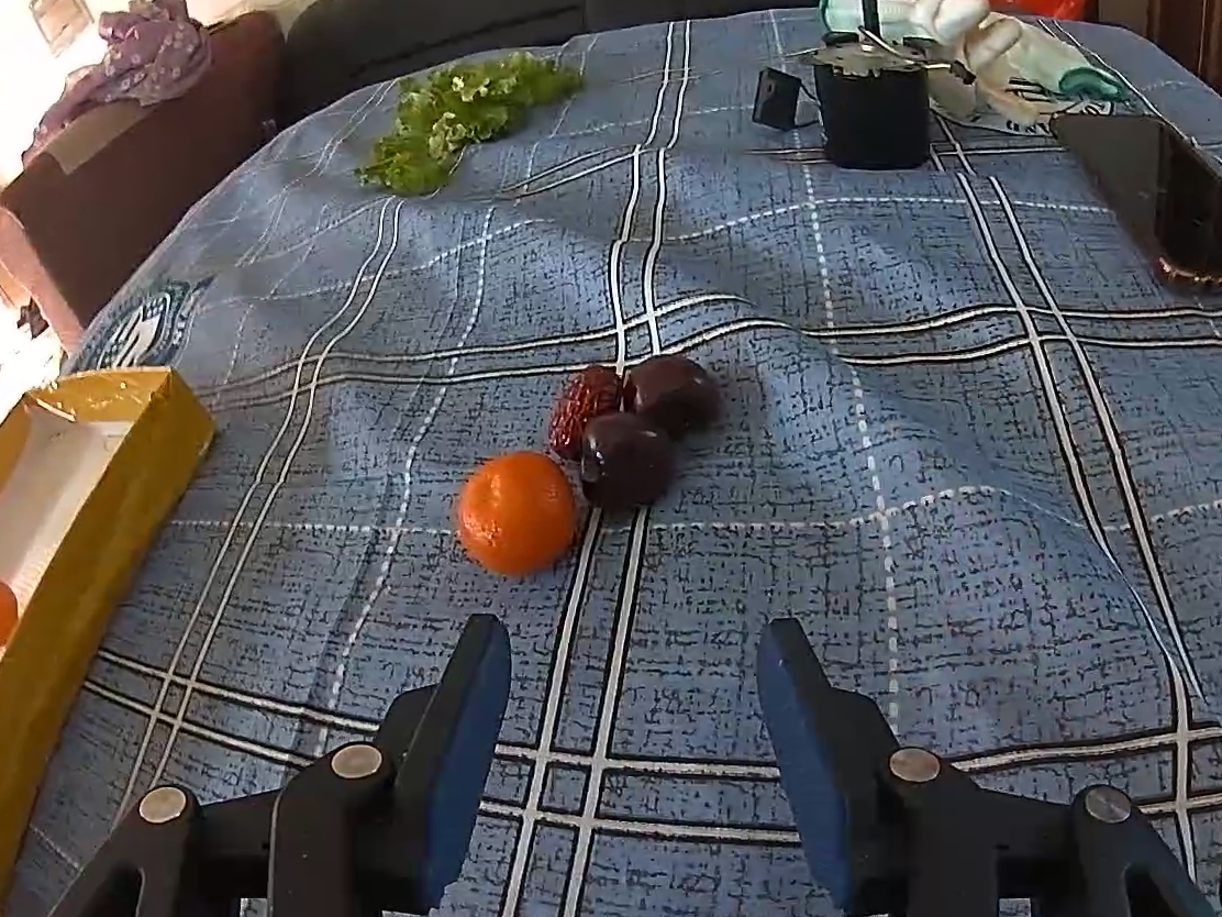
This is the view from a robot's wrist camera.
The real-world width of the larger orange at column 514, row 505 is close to 0.034 m.
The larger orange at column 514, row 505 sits 0.182 m from the camera.
